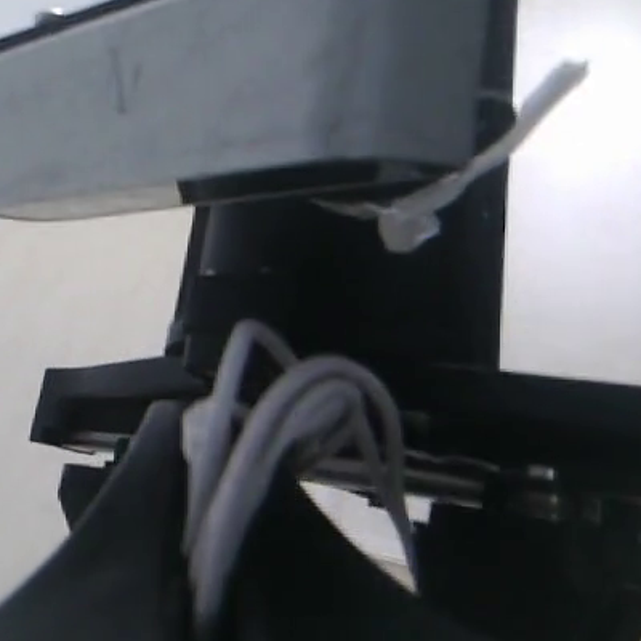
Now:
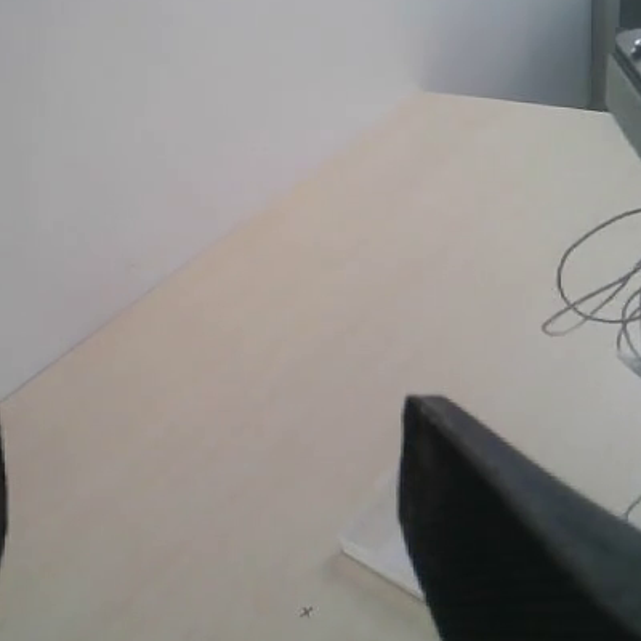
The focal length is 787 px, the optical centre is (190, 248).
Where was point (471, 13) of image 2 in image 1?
out of view
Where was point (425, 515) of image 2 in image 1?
on the gripper
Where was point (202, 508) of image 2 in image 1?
[33, 533]
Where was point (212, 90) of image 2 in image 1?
out of view
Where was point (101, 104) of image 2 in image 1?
out of view
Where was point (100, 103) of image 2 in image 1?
out of view
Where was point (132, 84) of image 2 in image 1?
out of view
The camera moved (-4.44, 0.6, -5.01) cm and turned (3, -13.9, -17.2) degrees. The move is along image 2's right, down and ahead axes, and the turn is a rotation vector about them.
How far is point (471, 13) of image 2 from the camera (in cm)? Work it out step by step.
Match in image 1: out of view, so can't triangulate
Estimated depth ≈ 116.7 cm
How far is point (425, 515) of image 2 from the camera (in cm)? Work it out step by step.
Match in image 1: it moves with the camera, so can't triangulate
Estimated depth ≈ 10.8 cm
